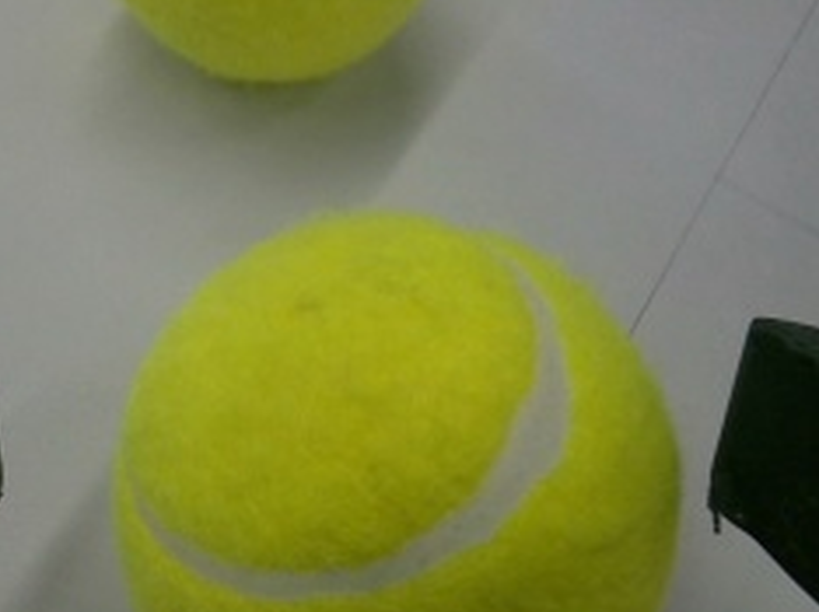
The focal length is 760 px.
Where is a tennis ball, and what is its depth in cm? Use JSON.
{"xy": [397, 473], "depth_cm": 6.4}
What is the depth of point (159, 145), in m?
0.15
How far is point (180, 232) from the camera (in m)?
0.14
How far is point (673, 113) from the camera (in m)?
0.17
